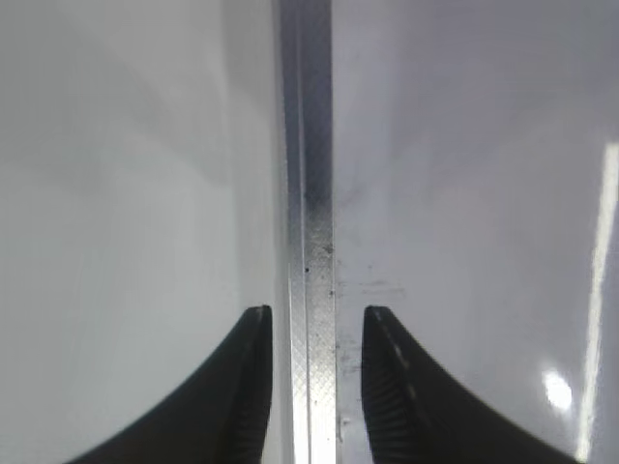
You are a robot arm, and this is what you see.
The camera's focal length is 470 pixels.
1. camera to the surface at (1, 119) distance pls
Report lengths in inches. Answer in JSON.
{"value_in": 5.8}
2. Determine whether the surface at (256, 67) is positioned at a distance of less than 3 inches from the camera. Answer in JSON.
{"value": false}
3. Give me the depth of the surface at (276, 43). Report lengths in inches. Answer in JSON.
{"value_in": 6.1}
4. Estimate the distance from the camera to the surface at (32, 103). Report lengths in inches. Answer in JSON.
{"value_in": 5.8}
5. What depth does the camera see the surface at (473, 99) at? Report lengths in inches. Answer in JSON.
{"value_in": 6.6}
6. Measure the surface at (485, 57) to the surface at (32, 103), straight line. Report lengths in inches. Answer in JSON.
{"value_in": 5.8}
7. Distance between the surface at (473, 99) and the surface at (276, 43) please
Report lengths in inches. Answer in JSON.
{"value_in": 2.8}
8. What depth does the camera see the surface at (485, 57) at? Report lengths in inches. Answer in JSON.
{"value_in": 6.5}
